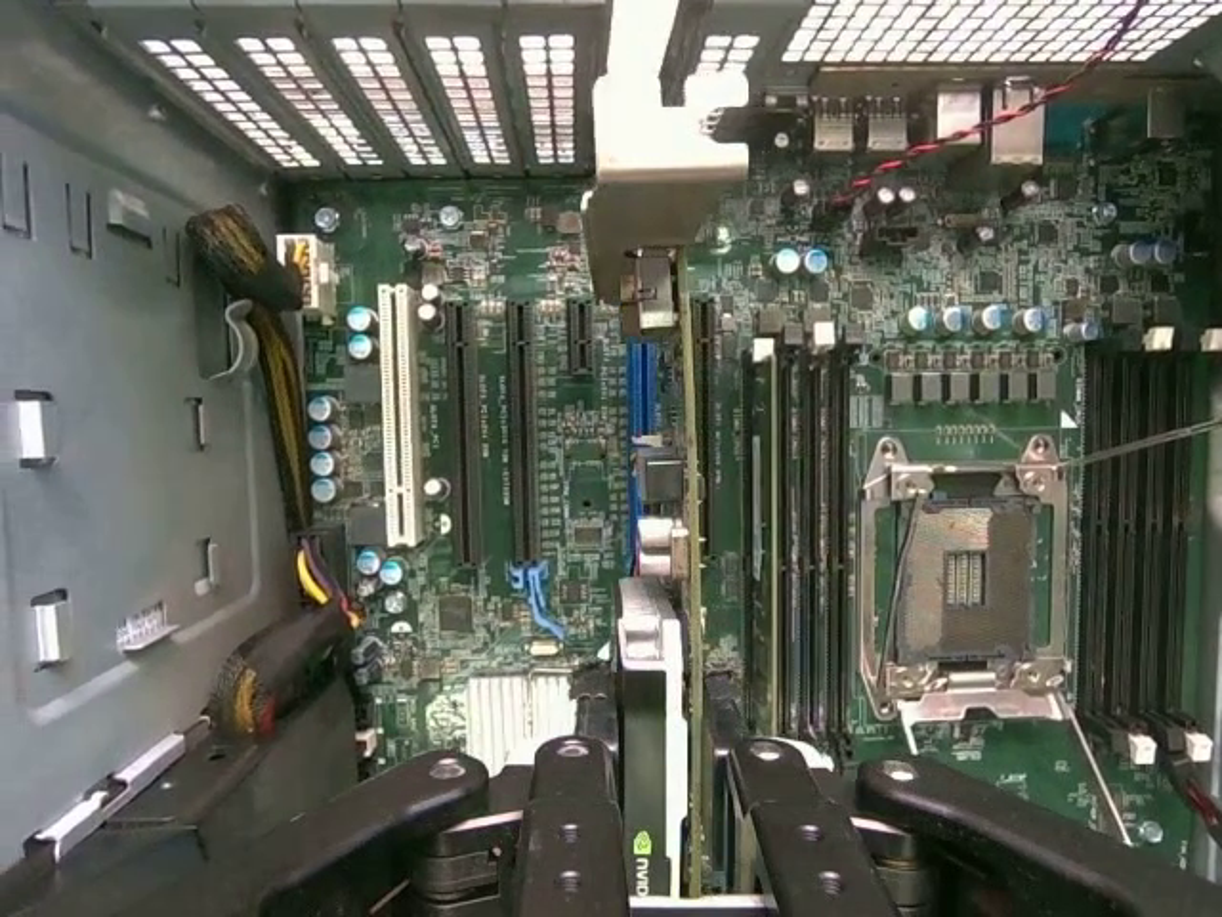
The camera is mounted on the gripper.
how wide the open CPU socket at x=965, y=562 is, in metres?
Something like 0.079 m.
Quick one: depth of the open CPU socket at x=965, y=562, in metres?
Roughly 0.272 m from the viewpoint.
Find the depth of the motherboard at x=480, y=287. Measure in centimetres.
Roughly 26.0 cm.
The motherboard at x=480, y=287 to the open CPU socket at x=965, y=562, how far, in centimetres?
Somewhere around 19.9 cm.
